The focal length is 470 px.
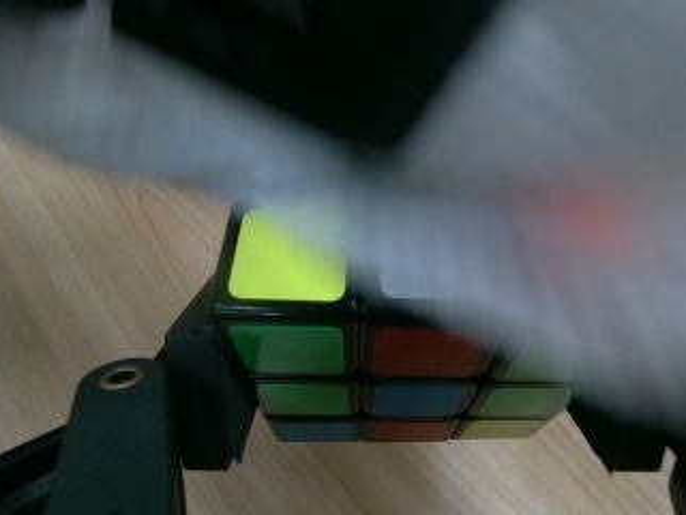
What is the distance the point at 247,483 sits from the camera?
13.8cm

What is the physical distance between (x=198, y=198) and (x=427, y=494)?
14.6 cm

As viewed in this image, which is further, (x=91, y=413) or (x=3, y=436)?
(x=3, y=436)

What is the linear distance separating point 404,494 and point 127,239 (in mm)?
140

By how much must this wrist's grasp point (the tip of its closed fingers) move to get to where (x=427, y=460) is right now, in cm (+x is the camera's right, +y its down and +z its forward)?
(1.2, 5.7, 3.2)

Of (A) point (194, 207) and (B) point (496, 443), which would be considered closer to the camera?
(B) point (496, 443)

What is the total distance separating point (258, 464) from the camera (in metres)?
0.14

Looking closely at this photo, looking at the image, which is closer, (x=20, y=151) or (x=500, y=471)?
(x=500, y=471)

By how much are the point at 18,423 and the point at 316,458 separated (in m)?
0.09

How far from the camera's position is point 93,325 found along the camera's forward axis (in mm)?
167

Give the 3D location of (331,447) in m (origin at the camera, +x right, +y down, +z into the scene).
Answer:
(-0.004, 0.059, 0.145)

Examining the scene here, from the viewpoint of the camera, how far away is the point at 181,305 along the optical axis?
17.3 centimetres

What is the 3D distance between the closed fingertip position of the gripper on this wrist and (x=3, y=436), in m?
0.13

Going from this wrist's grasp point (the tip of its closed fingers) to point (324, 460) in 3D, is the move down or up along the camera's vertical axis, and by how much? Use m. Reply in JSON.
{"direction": "down", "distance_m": 0.056}

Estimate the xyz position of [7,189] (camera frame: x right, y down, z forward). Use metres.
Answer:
(-0.142, -0.029, 0.204)

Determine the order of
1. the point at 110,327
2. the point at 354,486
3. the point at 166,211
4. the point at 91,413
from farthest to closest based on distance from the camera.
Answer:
the point at 166,211
the point at 110,327
the point at 354,486
the point at 91,413

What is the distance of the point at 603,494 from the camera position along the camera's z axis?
0.14 meters

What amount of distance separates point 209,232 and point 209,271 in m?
0.02

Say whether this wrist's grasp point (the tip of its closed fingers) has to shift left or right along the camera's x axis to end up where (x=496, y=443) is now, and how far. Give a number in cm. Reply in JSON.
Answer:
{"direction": "right", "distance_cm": 3.5}

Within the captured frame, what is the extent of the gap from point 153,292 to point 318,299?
5.42 inches

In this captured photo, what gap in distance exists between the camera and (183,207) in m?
0.20

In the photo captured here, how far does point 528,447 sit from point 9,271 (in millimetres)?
195

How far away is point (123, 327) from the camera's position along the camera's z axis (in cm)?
16.7

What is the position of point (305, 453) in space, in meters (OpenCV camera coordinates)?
(-0.011, 0.060, 0.144)

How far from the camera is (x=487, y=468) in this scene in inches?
5.61

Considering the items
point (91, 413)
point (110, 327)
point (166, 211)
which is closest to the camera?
point (91, 413)

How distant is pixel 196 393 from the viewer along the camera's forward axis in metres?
0.07
